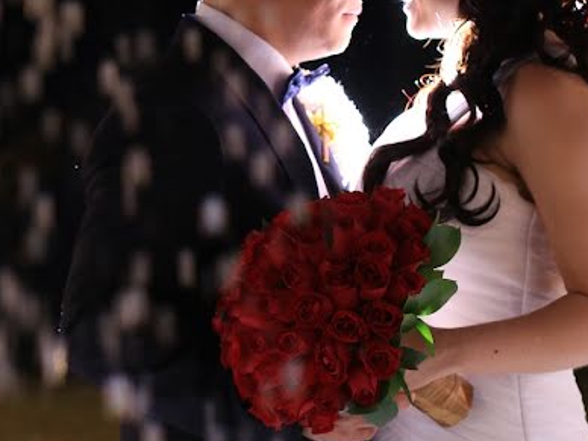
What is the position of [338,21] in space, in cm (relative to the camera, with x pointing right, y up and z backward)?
(6, 25, -226)

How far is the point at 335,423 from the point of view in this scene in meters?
1.96

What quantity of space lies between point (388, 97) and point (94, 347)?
30.4ft

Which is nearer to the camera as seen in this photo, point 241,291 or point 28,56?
point 241,291

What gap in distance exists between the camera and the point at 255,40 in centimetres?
218

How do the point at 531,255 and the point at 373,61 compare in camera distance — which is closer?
the point at 531,255

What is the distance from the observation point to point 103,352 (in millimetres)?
1999

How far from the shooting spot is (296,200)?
82.7 inches

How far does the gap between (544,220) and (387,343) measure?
313 millimetres

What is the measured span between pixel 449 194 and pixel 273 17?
0.30m

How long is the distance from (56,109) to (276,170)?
37.2 feet

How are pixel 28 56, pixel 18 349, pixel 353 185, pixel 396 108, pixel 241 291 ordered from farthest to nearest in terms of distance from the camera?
pixel 28 56
pixel 396 108
pixel 18 349
pixel 353 185
pixel 241 291

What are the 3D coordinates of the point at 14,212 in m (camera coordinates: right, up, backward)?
(-1.25, 0.03, -8.09)

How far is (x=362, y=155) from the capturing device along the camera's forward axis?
2.47 m

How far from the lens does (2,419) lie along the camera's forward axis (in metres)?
6.88

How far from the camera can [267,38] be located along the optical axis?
2215mm

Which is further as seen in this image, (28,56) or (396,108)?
(28,56)

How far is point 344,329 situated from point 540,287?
0.42m

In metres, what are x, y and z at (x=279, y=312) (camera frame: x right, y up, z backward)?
(-0.02, -0.10, -1.91)

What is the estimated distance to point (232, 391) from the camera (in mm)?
2014

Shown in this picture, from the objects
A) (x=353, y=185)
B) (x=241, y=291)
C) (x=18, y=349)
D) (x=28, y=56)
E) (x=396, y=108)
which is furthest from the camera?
(x=28, y=56)

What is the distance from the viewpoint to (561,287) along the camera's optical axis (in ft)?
7.51

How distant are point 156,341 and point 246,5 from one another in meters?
0.46
